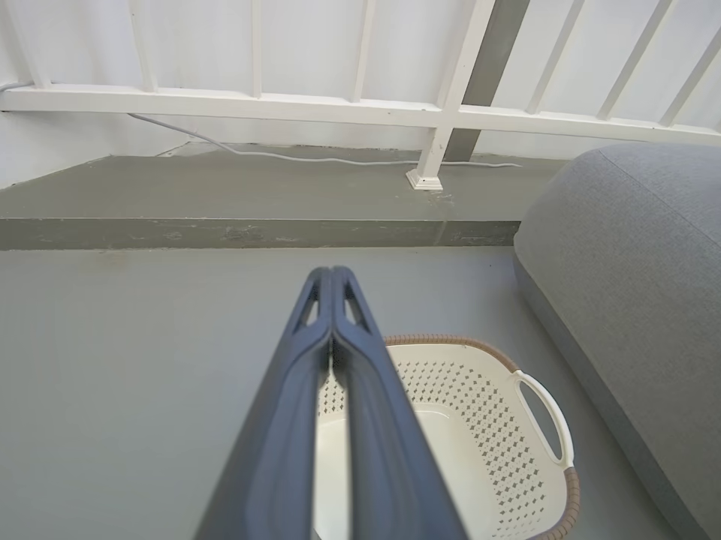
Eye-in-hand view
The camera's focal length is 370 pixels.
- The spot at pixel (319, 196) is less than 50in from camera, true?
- Yes
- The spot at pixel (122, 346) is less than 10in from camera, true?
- No
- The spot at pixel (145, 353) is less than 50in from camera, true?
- Yes
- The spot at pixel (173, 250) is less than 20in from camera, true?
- No
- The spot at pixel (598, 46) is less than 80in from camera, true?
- Yes
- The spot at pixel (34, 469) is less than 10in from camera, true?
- No
